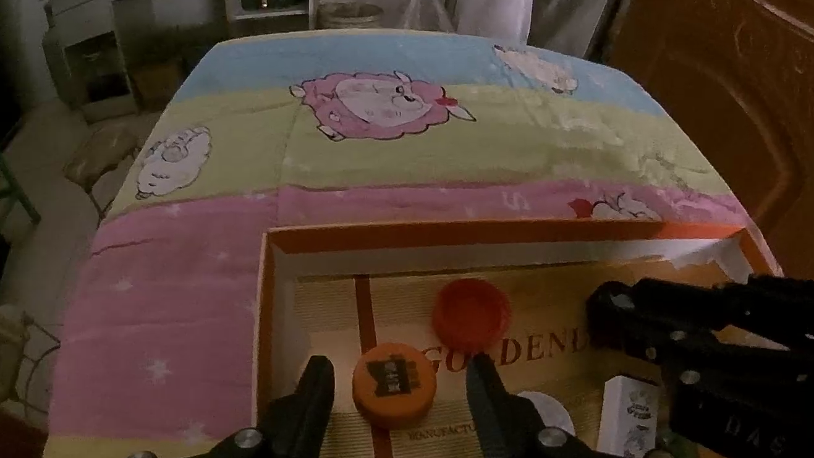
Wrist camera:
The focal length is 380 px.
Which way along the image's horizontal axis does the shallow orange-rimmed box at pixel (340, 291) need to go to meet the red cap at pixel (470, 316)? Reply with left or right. right
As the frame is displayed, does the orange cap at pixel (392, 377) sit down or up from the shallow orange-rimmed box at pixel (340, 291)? down
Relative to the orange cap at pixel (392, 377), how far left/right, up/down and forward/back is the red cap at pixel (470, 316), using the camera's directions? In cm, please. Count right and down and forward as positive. +3.1, -1.8, +2.4
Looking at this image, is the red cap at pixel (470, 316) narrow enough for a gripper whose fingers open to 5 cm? yes
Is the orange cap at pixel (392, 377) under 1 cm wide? no
